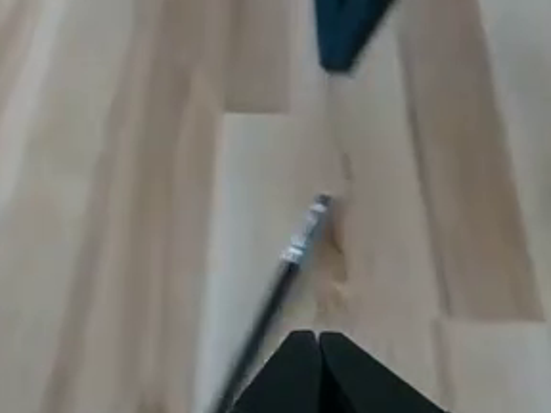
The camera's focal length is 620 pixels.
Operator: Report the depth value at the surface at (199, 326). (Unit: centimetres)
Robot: 23.5 centimetres.
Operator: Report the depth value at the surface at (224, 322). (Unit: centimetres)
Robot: 23.7 centimetres.
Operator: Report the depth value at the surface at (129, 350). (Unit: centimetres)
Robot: 23.0 centimetres.
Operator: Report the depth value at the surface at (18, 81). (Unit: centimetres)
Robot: 30.6 centimetres.
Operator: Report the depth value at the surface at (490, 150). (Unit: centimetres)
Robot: 28.4 centimetres.
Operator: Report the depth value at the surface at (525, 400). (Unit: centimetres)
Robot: 22.0 centimetres.
